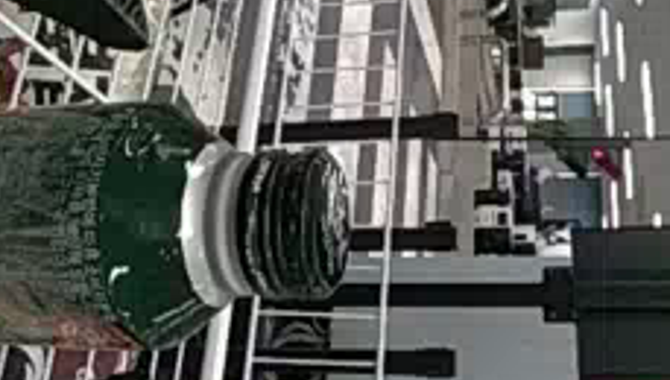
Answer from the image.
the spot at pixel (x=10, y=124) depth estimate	16.4 cm
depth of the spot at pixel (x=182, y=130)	16.0 cm
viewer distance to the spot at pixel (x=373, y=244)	163.5 cm
